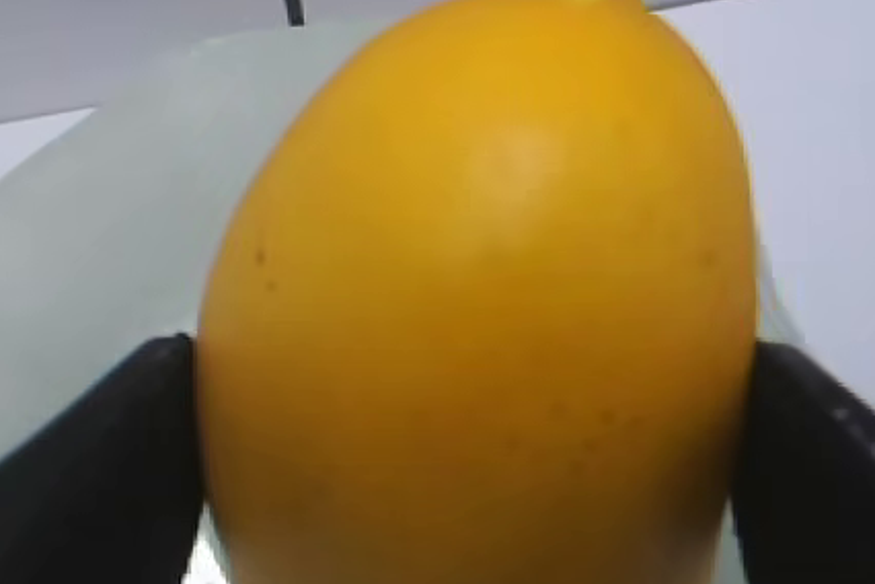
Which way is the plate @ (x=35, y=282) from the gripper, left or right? Left
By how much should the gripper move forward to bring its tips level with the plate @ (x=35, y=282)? About 12.2 cm
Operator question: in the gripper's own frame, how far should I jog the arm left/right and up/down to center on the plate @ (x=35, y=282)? 10.4 cm left and 4.6 cm down
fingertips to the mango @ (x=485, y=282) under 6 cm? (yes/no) Yes
